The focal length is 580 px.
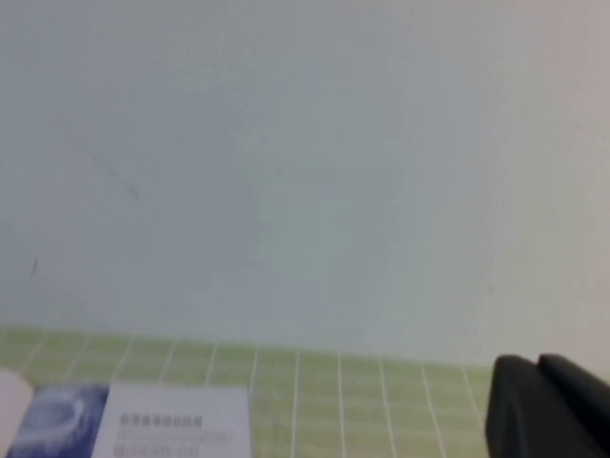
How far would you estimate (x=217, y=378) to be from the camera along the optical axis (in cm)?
64.4

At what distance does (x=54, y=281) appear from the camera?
2.195 ft

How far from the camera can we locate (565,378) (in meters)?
0.102

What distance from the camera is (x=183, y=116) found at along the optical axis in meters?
0.584

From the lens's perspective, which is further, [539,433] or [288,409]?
[288,409]

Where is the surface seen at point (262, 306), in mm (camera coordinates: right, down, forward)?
(-48, 77, 679)

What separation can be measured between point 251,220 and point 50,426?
0.279m

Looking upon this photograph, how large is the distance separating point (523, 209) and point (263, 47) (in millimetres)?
320

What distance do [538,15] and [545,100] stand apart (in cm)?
8.0

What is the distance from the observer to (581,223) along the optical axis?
62.8 cm

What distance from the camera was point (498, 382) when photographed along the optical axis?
11.4 cm

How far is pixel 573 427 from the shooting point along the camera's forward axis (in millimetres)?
87

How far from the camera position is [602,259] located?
2.123 ft

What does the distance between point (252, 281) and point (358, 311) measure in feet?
0.428

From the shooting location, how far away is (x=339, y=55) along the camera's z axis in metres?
0.558

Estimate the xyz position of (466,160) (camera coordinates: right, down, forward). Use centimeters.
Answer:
(16.8, -8.4, 60.0)

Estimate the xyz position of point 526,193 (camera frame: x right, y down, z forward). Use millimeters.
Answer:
(235, -51, 614)

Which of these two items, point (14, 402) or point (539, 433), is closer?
point (539, 433)

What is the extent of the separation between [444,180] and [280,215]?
0.178 metres

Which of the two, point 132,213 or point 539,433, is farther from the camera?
point 132,213

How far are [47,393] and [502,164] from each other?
519 mm
